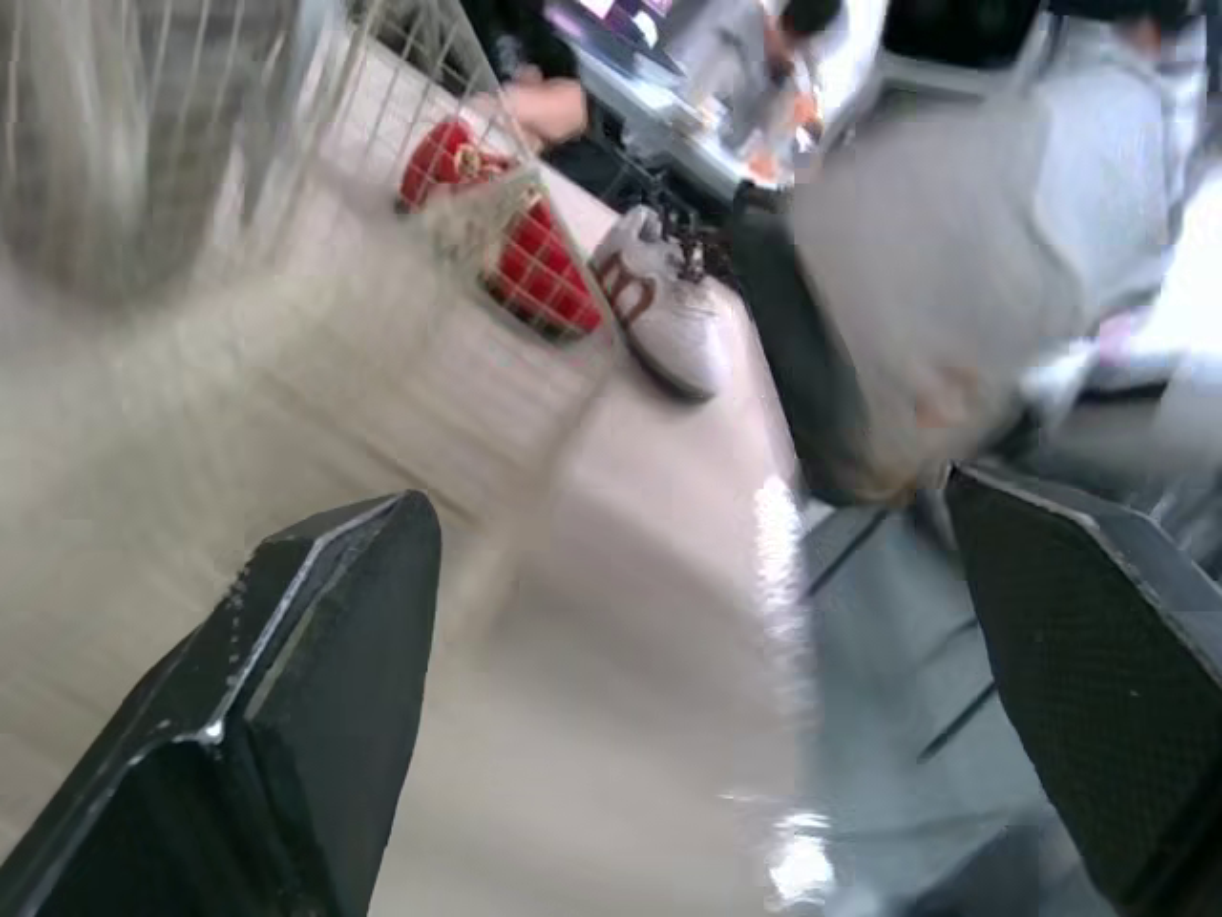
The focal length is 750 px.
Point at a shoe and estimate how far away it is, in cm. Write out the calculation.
Location: (646, 266)
Edge pixels: (623, 328), (706, 286)
Apparent size = √((706 - 623)² + (328 - 286)²) = 93 px
True size ≈ 6.8 cm
Depth = focal length × true size / apparent size = 750 × 6.8 / 93 = 54.8 cm
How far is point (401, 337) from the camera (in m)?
0.373
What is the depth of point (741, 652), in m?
0.341
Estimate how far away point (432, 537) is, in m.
0.103
